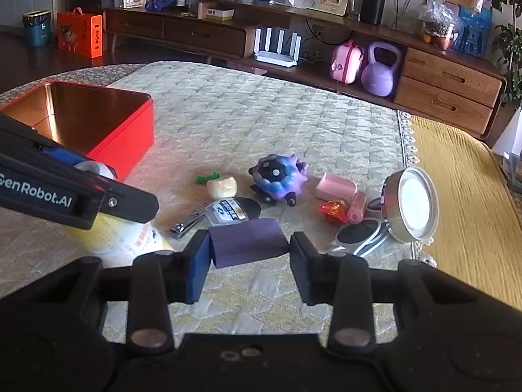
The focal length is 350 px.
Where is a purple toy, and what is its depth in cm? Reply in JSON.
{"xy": [278, 177], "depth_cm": 33.3}
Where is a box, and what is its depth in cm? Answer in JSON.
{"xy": [77, 31], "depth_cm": 213.8}
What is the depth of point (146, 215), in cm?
19.1
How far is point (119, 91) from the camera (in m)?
0.415
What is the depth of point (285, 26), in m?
1.836
